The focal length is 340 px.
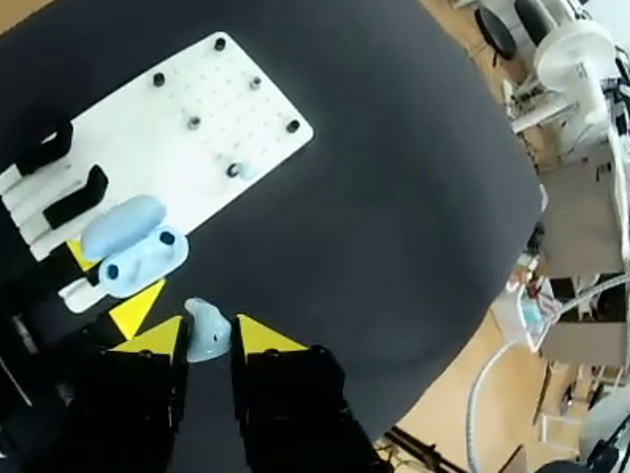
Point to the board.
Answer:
(199,121)

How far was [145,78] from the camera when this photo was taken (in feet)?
0.907

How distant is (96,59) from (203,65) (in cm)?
12.0

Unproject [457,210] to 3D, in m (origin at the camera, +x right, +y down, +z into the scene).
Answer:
(0.193, -0.029, 0.421)

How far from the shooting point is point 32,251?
222mm

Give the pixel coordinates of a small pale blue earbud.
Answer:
(200, 326)

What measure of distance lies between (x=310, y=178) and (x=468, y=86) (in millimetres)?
346

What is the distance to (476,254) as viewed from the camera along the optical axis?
43.0cm

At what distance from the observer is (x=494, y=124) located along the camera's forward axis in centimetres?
48.5

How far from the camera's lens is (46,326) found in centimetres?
22.7

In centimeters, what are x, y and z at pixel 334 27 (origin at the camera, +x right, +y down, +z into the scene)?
(4.0, -26.5, 37.8)

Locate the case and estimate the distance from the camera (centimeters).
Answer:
[135, 242], 14.9 centimeters

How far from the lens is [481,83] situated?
0.490m

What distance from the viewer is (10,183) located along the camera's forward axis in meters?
0.215

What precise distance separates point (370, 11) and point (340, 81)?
15.9cm

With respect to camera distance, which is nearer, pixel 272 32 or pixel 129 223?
pixel 129 223

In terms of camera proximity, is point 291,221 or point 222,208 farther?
point 291,221

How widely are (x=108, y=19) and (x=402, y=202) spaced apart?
40.0 cm

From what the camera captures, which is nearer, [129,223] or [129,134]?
[129,223]

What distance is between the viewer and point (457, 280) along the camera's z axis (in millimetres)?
411
